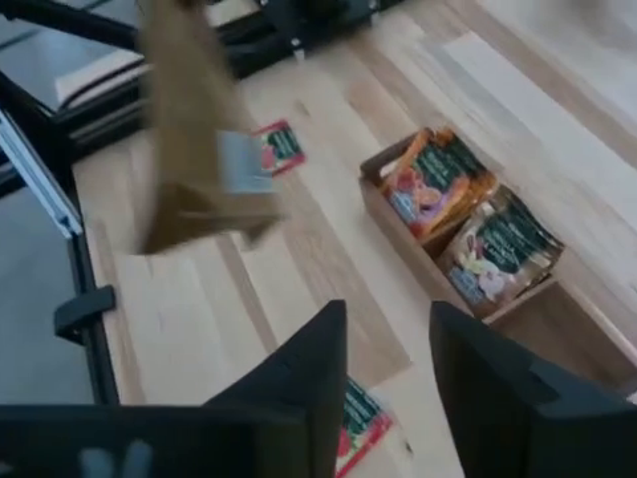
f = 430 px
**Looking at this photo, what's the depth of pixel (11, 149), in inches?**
18.0

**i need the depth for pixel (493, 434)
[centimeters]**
6.9

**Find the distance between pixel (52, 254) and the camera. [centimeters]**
165.7

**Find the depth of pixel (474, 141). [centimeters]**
42.2

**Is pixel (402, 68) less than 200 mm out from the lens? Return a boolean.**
false

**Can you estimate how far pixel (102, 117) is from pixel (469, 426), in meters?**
0.590

